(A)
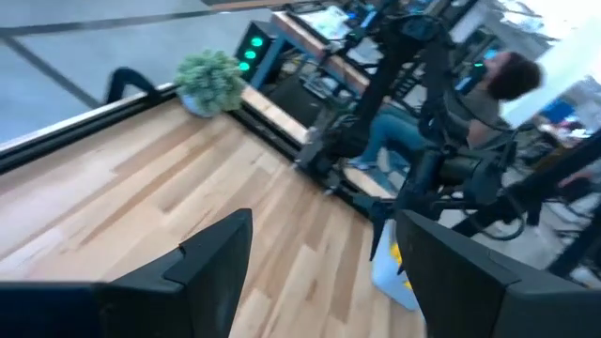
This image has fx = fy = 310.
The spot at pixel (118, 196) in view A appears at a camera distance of 0.46 metres.
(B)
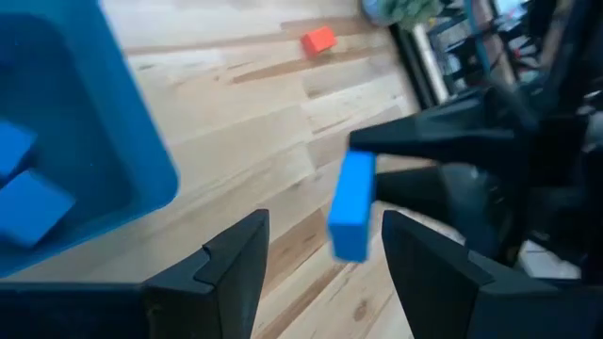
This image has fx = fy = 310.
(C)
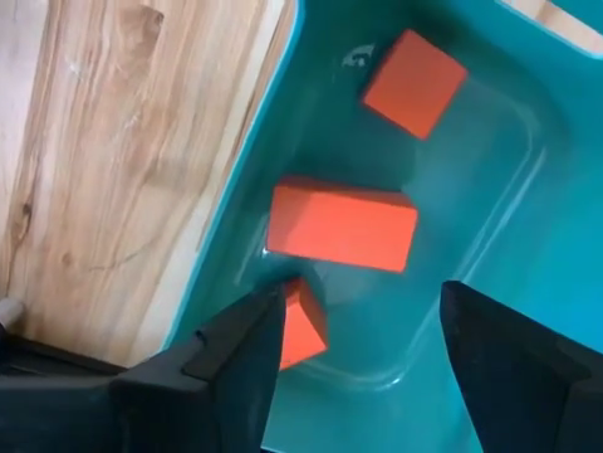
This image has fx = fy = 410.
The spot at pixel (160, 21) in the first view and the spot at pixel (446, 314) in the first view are 3.07 metres apart.
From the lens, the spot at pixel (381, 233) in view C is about 0.17 metres away.
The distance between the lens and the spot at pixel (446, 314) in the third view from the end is 0.08 metres.
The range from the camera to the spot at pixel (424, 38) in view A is 0.60 metres.
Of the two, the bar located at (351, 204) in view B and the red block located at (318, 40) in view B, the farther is the red block.
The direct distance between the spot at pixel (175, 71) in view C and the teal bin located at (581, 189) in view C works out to 0.19 metres.
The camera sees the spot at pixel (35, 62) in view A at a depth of 1.58 metres.
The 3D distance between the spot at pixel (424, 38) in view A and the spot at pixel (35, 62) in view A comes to 1.94 metres.
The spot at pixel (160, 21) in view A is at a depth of 2.56 metres.
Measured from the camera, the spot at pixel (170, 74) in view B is 0.30 metres away.
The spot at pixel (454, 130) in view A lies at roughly 0.58 metres from the camera.
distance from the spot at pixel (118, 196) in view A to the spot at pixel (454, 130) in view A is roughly 0.59 metres
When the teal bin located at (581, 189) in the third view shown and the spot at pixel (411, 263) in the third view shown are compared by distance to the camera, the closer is the teal bin located at (581, 189) in the third view shown.
